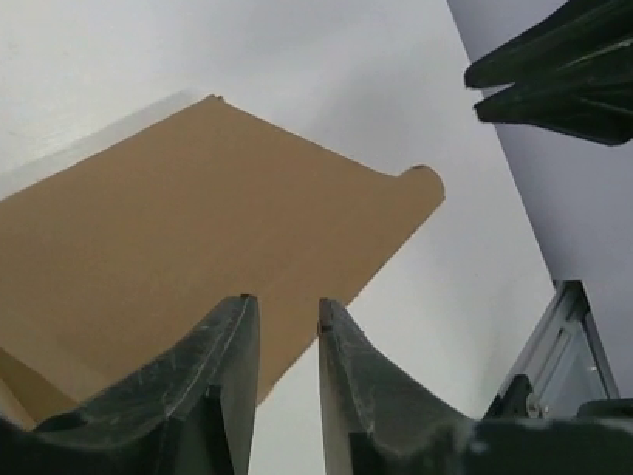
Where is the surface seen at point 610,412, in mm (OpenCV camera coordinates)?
(264, 157, 545)

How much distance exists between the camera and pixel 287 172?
1.077ft

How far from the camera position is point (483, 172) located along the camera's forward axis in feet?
2.29

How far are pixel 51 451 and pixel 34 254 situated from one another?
248 millimetres

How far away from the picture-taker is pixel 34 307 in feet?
0.79

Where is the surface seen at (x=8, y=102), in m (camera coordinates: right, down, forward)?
(-0.164, -0.072, 0.318)

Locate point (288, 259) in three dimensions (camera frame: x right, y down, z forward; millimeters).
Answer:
(-13, 10, 274)

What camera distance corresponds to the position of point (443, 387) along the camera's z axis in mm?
577

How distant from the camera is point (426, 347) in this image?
0.56m

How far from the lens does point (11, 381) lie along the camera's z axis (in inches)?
10.86

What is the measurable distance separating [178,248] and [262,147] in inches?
3.80

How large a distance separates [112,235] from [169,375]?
0.20 metres

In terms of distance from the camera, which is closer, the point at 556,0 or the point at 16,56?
the point at 16,56

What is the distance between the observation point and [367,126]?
55.0cm

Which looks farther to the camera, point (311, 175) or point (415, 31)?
point (415, 31)

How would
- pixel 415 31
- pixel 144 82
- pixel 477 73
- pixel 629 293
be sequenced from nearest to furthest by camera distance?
pixel 477 73
pixel 144 82
pixel 415 31
pixel 629 293

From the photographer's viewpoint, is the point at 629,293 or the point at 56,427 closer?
the point at 56,427

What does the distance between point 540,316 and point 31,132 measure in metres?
0.62

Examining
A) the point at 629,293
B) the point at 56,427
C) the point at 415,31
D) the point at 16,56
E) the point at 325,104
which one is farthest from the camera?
the point at 629,293

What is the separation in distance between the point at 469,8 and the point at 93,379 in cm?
66.1

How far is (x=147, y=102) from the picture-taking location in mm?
382

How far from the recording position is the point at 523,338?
0.70 metres

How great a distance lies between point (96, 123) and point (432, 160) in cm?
36.2
